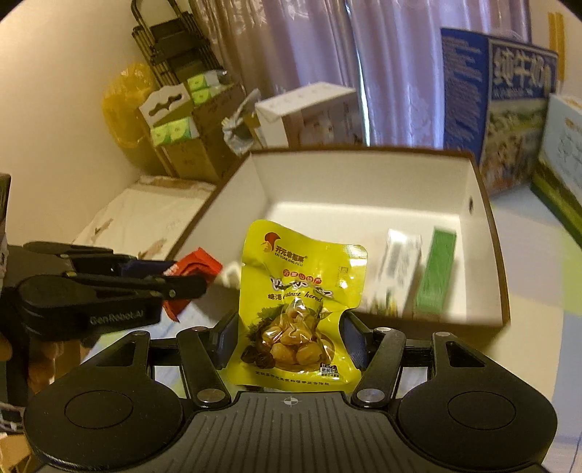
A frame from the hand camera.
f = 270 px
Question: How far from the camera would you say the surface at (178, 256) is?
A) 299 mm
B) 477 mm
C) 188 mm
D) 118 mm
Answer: A

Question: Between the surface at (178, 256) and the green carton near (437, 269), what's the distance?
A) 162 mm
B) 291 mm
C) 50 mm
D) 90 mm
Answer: B

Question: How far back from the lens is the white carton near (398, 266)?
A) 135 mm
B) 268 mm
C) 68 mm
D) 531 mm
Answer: B

